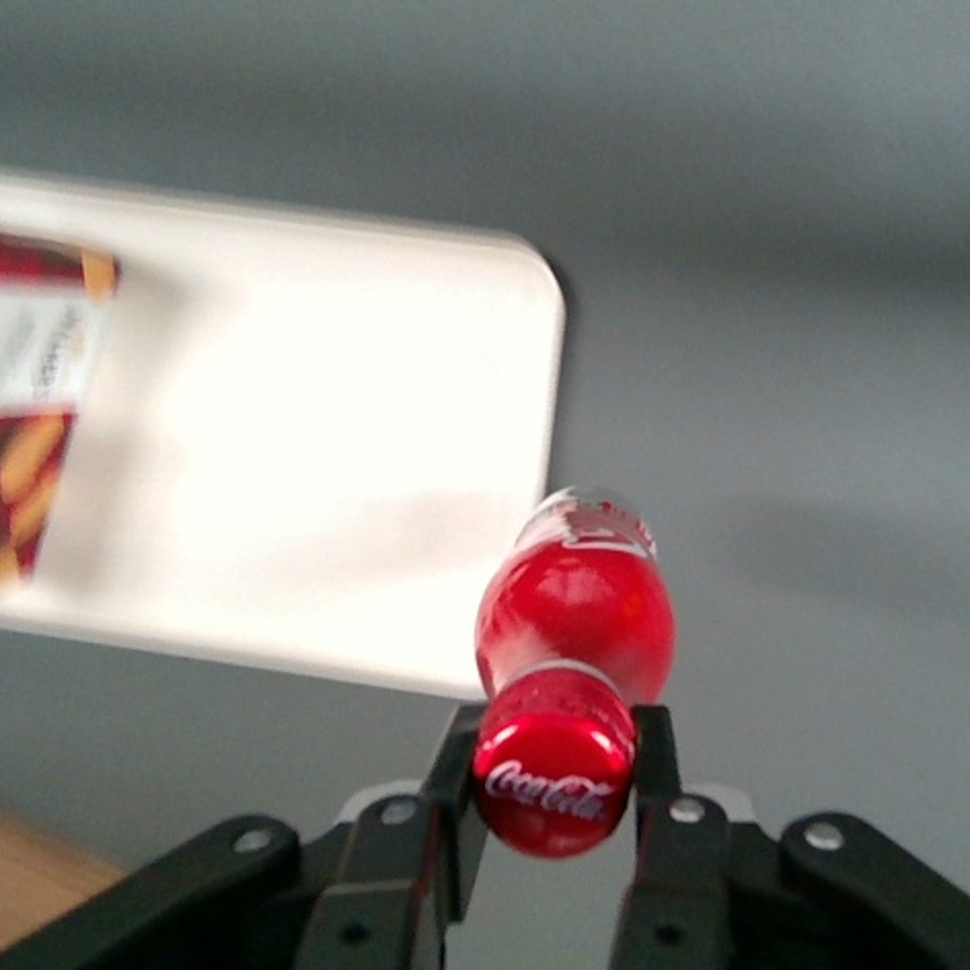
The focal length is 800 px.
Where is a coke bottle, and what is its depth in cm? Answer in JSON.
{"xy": [576, 619], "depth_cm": 17.2}
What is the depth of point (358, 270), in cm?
44.9
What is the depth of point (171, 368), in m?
0.462
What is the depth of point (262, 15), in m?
0.430
